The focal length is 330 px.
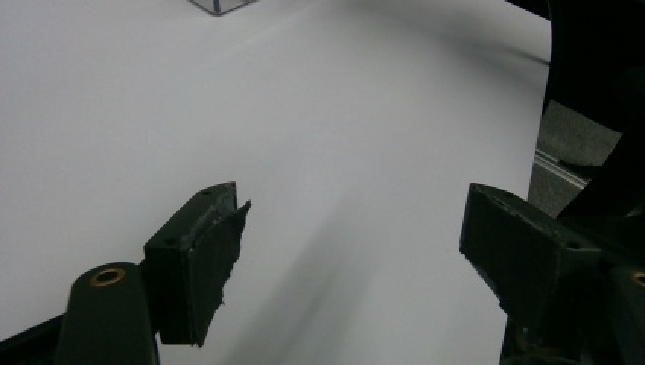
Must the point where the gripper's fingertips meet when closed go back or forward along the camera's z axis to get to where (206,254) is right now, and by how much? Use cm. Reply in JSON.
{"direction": "back", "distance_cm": 3.8}

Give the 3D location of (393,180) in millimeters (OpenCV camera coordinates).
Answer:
(50, -2, 234)

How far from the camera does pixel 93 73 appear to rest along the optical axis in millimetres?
231

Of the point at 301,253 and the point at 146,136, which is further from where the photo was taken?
the point at 146,136

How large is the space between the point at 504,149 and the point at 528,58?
183mm

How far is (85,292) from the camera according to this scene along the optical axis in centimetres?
6.0

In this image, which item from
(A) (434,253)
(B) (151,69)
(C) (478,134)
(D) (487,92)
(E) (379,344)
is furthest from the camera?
(D) (487,92)

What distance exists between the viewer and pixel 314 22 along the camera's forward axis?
0.332 m

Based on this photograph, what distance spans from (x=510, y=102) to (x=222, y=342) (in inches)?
12.86

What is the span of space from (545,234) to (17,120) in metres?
0.268

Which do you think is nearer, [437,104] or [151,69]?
[151,69]

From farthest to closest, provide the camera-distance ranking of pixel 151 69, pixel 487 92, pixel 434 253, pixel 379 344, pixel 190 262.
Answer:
pixel 487 92
pixel 151 69
pixel 434 253
pixel 379 344
pixel 190 262

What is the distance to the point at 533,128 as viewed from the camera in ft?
1.013

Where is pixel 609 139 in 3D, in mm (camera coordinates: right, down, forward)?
(1401, -214, 1601)

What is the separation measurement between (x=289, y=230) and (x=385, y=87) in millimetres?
168

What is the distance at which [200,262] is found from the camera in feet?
0.236

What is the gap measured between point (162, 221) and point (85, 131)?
0.082 meters

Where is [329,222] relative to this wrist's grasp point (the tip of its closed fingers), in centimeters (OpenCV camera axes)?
(-0.5, 1.7, 9.0)

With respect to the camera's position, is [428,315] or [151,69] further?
[151,69]

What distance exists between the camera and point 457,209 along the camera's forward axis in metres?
0.232

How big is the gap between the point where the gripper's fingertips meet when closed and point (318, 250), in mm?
85

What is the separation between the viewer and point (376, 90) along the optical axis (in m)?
0.288

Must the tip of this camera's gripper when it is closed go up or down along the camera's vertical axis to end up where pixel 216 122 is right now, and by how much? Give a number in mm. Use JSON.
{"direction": "up", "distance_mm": 50}

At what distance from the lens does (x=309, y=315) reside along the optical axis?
0.556 feet

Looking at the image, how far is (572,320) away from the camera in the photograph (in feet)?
0.230

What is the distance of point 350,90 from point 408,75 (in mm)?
70

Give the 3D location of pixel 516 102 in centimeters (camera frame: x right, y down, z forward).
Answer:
(19.3, -8.0, 32.6)
